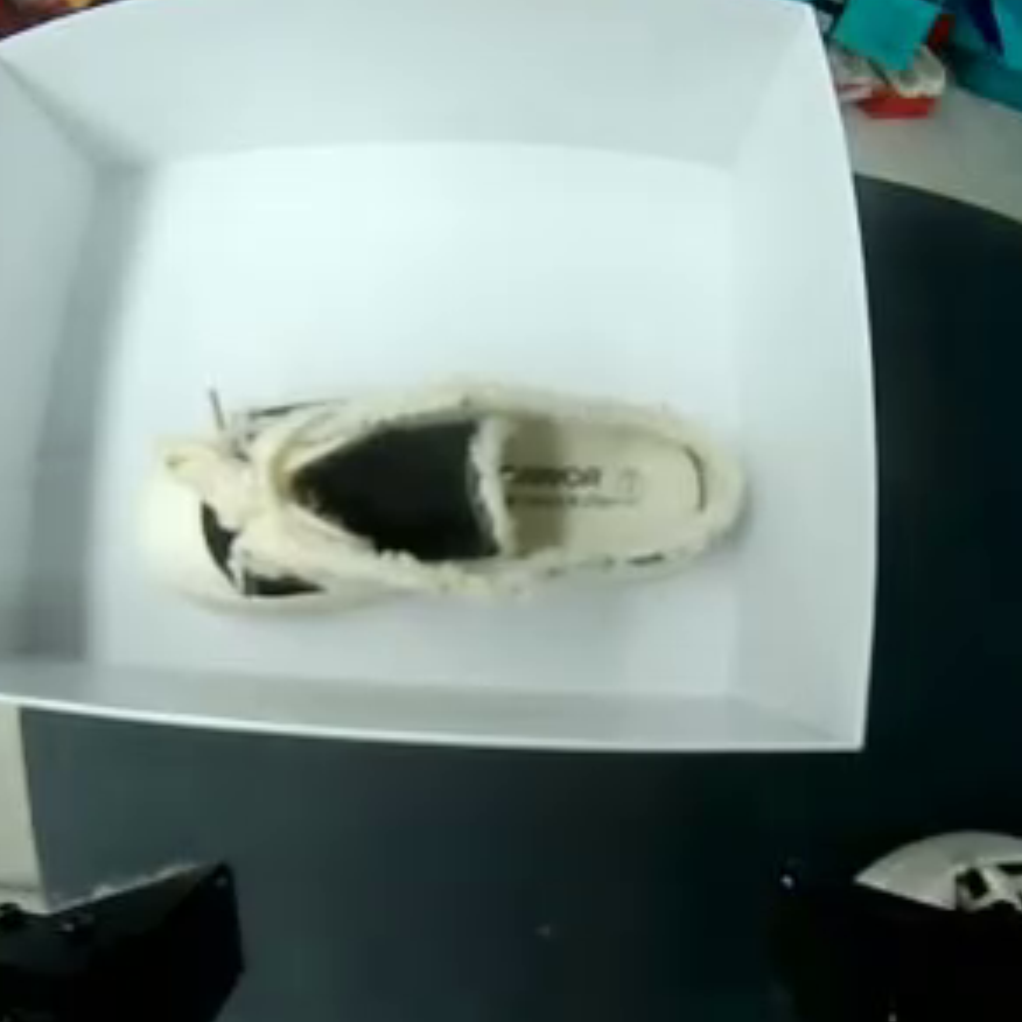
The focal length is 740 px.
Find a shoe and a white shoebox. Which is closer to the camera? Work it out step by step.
Shoe: pixel (484, 495), depth ~ 26.1 cm
White shoebox: pixel (376, 173), depth ~ 33.8 cm
Depths: 26.1 < 33.8
Answer: shoe
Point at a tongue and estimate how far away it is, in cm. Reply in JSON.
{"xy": [414, 495], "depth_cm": 28.2}
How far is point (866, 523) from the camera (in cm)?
20.6
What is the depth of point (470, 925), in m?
0.346
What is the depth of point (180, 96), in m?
0.281
